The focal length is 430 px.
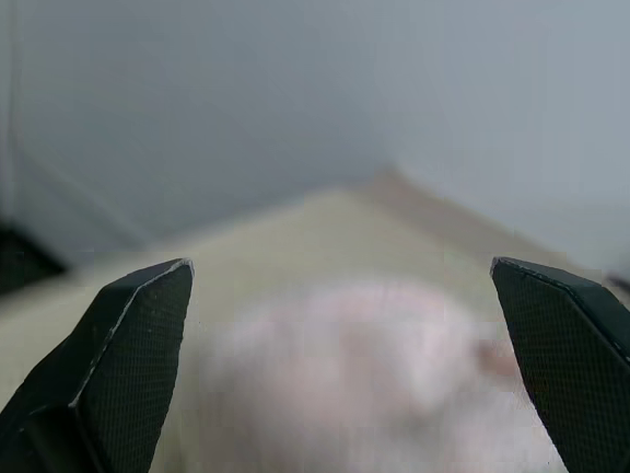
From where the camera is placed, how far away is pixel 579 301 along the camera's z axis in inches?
2.91

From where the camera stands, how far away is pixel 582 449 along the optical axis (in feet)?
0.230

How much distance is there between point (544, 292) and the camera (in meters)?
0.082

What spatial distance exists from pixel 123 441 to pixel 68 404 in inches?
0.56

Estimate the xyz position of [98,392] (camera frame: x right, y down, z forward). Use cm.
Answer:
(-3.1, 2.2, 6.0)

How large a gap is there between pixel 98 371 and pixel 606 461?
7.6cm

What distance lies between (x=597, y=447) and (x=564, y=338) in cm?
1.7

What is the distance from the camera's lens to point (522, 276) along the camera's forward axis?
3.57 inches

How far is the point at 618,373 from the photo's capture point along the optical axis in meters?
0.063

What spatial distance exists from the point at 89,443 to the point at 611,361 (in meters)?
0.076

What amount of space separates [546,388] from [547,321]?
0.040ft

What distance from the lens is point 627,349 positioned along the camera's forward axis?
0.210 ft

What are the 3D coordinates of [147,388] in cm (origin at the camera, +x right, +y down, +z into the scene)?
(-2.9, 2.6, 7.3)

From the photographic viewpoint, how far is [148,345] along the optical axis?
75 millimetres

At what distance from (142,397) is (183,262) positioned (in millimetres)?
35

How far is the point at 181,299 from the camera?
95 millimetres

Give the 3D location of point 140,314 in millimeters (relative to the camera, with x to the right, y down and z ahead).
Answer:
(-30, 13, 73)

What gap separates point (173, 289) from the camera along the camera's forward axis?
91 millimetres
